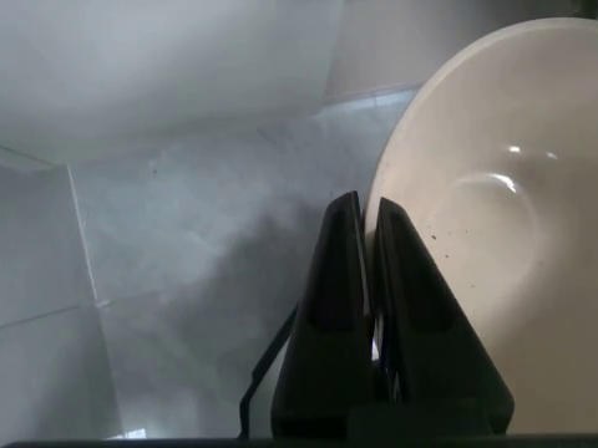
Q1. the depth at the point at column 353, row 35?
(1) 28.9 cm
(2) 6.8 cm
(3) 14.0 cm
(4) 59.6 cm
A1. 4

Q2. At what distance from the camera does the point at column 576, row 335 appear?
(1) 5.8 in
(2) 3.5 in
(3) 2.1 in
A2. 1

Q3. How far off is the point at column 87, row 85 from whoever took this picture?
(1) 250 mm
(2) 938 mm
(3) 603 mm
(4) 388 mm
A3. 4

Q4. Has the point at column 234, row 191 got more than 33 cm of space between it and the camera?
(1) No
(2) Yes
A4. 2

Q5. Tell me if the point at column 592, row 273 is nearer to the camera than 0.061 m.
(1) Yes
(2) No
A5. 2

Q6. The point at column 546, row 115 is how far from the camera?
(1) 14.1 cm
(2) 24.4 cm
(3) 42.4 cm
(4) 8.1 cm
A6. 1

